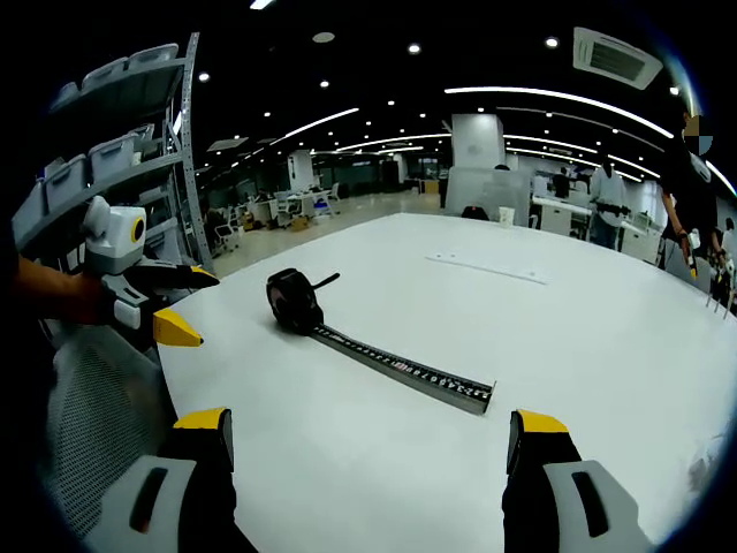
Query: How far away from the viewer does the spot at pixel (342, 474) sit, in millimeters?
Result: About 156 millimeters from the camera.
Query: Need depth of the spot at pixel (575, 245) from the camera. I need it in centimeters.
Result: It's roughly 63.0 centimeters from the lens.
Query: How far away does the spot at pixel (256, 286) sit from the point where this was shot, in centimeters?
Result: Approximately 50.8 centimeters.
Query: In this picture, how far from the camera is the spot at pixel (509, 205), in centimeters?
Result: The camera is 98.4 centimeters from the spot at pixel (509, 205).
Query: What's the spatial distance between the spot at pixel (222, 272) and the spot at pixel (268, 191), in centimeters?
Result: Looks like 320.7 centimeters.
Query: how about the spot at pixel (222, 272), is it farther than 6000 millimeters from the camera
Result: No
